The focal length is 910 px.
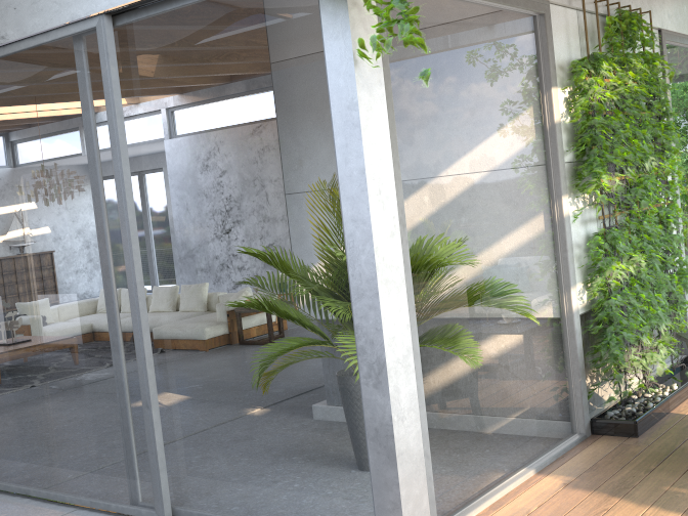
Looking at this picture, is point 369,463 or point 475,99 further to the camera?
point 475,99

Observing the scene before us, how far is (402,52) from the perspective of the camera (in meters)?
4.21

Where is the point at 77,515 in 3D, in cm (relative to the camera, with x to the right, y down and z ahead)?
(-152, 147, 530)

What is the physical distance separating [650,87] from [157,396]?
3815mm

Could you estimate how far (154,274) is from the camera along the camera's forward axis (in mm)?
4926

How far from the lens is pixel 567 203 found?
5.44 metres

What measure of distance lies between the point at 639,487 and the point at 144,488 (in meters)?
2.63

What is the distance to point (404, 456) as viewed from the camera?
3.98 meters

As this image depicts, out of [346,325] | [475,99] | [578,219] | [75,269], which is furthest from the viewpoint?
[578,219]

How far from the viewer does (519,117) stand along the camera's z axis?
5089 millimetres

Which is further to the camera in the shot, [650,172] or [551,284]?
[650,172]

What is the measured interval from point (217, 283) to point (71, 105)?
1363mm

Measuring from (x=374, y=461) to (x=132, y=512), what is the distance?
1.80 metres

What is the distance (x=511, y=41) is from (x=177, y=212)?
81.8 inches

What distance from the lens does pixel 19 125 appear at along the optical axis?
5.38 metres

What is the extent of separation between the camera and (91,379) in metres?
5.24

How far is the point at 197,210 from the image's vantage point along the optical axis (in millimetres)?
4661

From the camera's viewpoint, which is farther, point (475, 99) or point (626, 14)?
point (626, 14)

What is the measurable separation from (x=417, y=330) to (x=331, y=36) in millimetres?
1358

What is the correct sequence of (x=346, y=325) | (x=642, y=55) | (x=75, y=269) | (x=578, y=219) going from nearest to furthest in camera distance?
1. (x=346, y=325)
2. (x=75, y=269)
3. (x=578, y=219)
4. (x=642, y=55)

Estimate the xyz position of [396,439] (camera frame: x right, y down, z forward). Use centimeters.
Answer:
(23, 79, 394)

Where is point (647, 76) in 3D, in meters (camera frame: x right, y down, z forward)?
(2.13, -1.27, 6.26)

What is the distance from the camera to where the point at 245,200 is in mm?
4442
